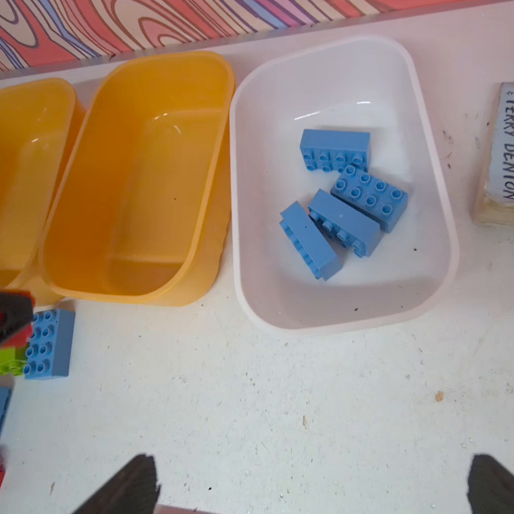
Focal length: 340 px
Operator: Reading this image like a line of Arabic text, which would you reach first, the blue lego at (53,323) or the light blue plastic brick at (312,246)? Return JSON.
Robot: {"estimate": "the light blue plastic brick"}
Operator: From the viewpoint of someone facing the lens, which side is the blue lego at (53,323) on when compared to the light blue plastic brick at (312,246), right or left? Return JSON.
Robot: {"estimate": "right"}
